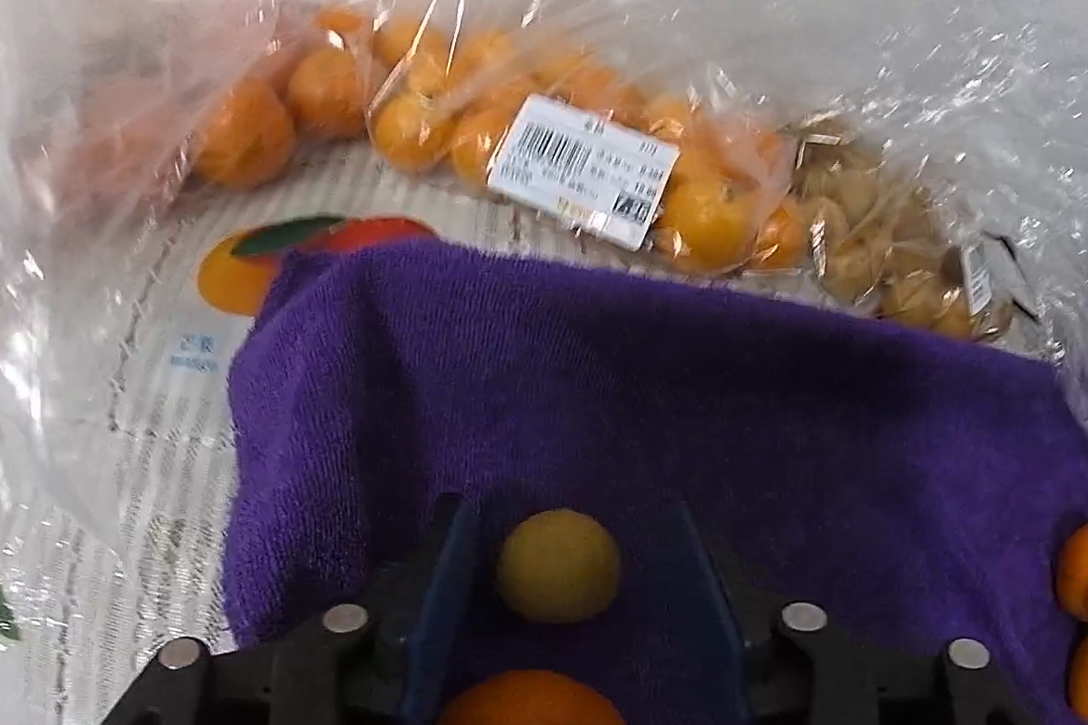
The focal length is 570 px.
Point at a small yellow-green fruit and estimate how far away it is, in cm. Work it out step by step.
Location: (559, 559)
Endpoints: (497, 566), (619, 566)
Span in the image = 619 − 497 = 122 px
Actual span ≈ 2.7 cm
Depth = focal length × actual span / span in the image = 570 × 2.7 / 122 = 12.6 cm
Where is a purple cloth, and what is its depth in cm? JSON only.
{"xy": [900, 479], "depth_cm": 17.2}
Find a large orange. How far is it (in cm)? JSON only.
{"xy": [244, 143], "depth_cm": 16.6}
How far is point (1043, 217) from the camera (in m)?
0.180
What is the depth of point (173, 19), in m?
0.135
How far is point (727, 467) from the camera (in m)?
0.161
